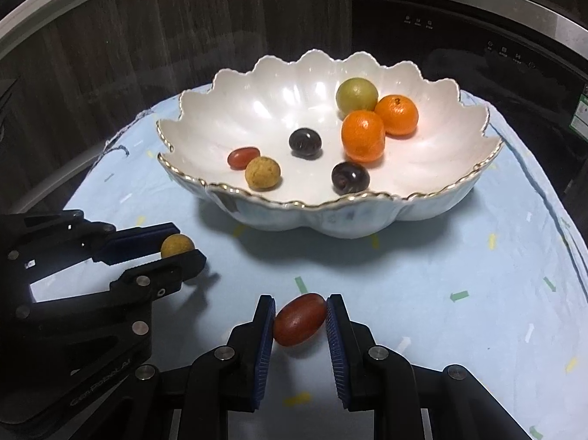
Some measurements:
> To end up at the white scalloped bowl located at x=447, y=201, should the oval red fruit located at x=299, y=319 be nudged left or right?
right
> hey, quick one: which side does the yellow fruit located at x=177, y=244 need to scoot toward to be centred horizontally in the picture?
right
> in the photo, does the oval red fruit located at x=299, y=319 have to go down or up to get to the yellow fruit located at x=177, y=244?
up
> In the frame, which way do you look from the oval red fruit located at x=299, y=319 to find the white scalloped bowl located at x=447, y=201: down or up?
up
